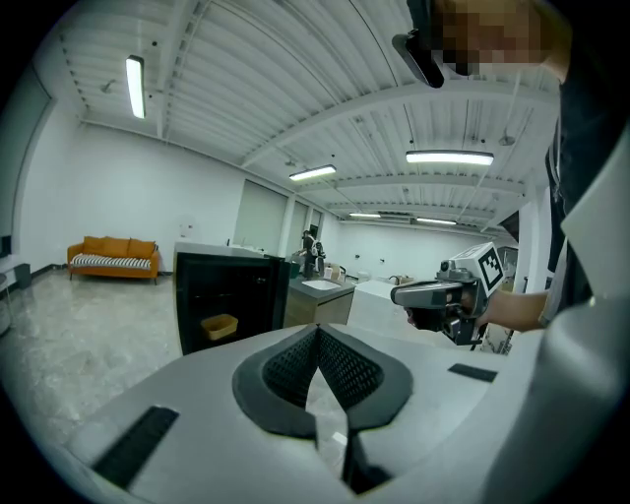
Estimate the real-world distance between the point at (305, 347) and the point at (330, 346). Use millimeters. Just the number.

16

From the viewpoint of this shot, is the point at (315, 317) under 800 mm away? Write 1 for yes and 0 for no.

0

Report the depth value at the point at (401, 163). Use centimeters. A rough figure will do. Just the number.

230

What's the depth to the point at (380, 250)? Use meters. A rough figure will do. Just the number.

5.31

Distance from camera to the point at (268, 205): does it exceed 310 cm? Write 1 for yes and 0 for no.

1

